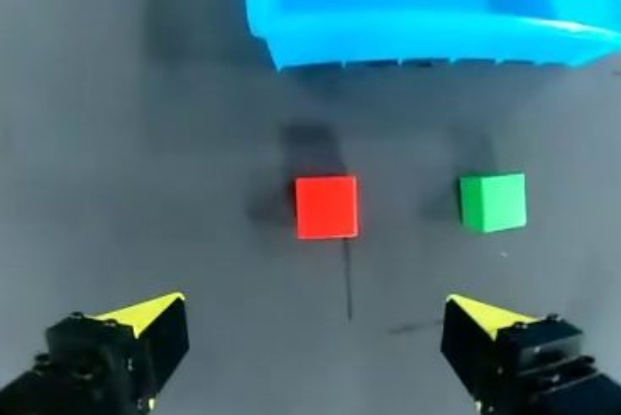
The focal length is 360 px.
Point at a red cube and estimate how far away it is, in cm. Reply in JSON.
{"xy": [325, 207], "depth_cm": 17.1}
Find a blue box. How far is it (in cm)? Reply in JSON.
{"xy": [434, 44], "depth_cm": 17.0}
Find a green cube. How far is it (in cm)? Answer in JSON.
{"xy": [493, 202], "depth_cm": 17.2}
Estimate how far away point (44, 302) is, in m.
0.189
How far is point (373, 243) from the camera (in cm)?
19.9
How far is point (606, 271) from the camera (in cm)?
20.2
